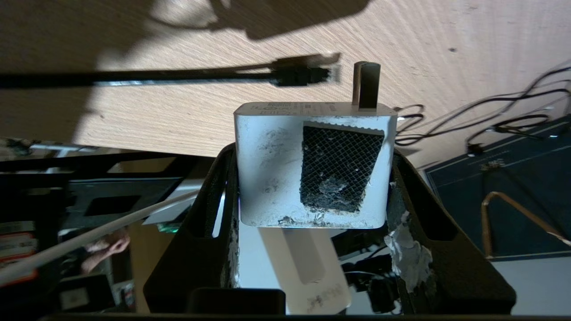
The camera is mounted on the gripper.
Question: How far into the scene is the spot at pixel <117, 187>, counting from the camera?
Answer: about 0.33 meters

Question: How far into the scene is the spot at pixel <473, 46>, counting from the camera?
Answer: about 0.22 meters

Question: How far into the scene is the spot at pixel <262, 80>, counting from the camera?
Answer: about 0.18 meters

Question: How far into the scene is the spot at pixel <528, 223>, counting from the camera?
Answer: about 0.61 meters

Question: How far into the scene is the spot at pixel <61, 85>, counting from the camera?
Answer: about 0.14 meters

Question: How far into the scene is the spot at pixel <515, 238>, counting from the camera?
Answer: about 0.64 meters

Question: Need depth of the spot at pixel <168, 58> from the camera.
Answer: about 0.14 meters

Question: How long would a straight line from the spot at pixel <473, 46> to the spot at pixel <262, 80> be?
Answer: about 0.17 meters

